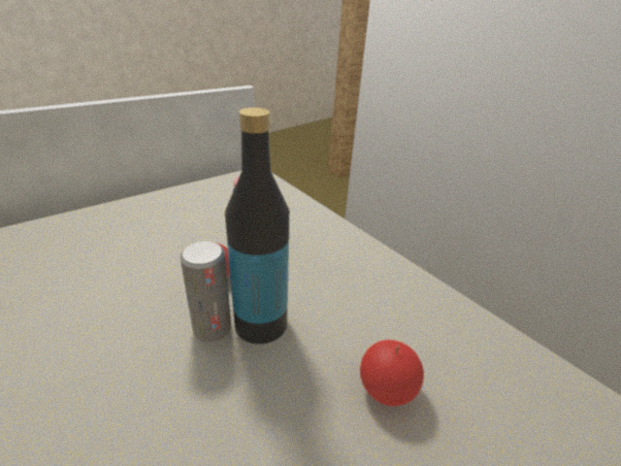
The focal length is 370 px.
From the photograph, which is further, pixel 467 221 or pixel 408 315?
pixel 467 221

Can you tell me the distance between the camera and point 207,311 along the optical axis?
18.43 inches

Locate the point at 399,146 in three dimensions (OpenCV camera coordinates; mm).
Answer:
(257, -251, 1075)

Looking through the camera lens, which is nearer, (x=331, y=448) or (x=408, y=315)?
(x=331, y=448)

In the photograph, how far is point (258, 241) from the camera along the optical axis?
413mm

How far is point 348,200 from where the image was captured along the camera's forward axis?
1326mm

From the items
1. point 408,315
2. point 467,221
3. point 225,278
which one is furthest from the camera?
point 467,221

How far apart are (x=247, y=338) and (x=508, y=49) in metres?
0.77

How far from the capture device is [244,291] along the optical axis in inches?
17.99

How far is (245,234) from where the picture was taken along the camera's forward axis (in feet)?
1.34

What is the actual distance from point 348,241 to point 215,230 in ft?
0.86

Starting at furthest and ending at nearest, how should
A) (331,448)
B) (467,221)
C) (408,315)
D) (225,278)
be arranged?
1. (467,221)
2. (408,315)
3. (225,278)
4. (331,448)

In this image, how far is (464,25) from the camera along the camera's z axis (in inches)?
32.65

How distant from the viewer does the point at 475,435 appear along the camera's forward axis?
1.357 ft

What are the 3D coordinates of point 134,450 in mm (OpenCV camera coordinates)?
(-181, 224, 382)

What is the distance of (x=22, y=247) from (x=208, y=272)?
0.45 meters

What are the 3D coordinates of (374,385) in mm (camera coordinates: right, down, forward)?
(70, 169, 411)

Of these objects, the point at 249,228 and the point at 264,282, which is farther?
the point at 264,282

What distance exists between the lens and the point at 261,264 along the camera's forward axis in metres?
0.43

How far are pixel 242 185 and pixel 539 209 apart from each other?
0.72 m

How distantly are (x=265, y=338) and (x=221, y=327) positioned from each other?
0.196ft

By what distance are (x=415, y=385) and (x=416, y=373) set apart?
13 mm

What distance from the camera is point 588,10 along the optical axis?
0.65m
